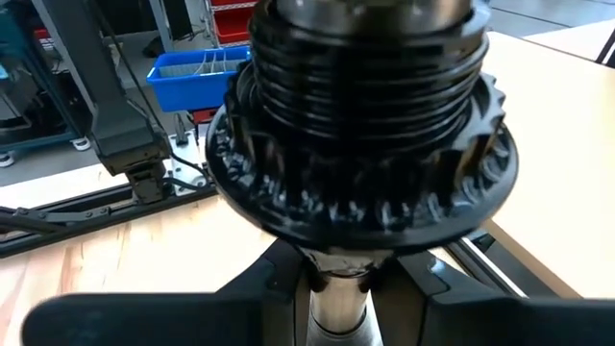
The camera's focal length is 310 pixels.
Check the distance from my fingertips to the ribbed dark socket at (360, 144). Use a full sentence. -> The distance from the fingertips to the ribbed dark socket at (360, 144) is 56 millimeters.
